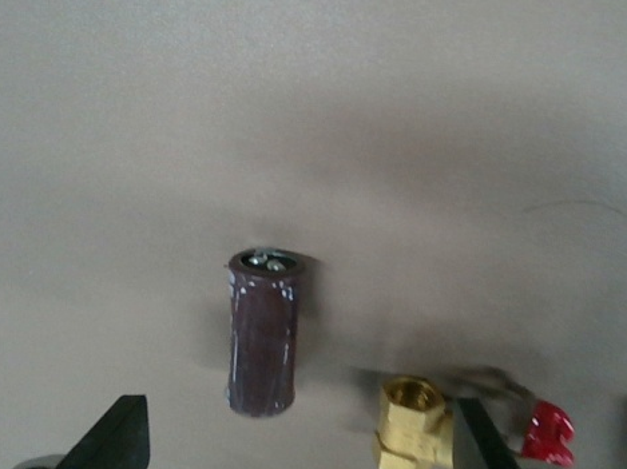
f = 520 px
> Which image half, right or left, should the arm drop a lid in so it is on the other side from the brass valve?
left
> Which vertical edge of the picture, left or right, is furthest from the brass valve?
left
